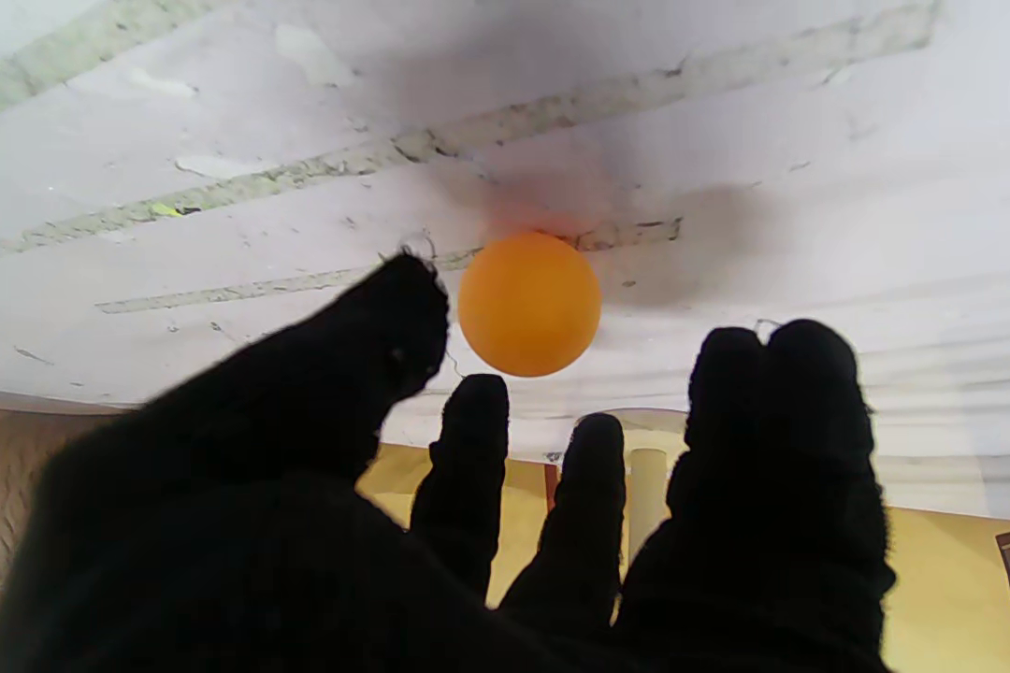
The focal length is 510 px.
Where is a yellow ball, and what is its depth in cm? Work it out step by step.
Position in the image: (530, 297)
Edge pixels: (529, 233), (529, 376)
Size in the image = 376 − 233 = 143 px
True size ≈ 3.8 cm
Distance from the camera = focal length × true size ÷ size in the image = 510 × 3.8 ÷ 143 = 13.6 cm
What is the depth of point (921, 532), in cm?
45.8
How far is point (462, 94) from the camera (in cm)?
10.9
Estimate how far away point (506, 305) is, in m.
0.13
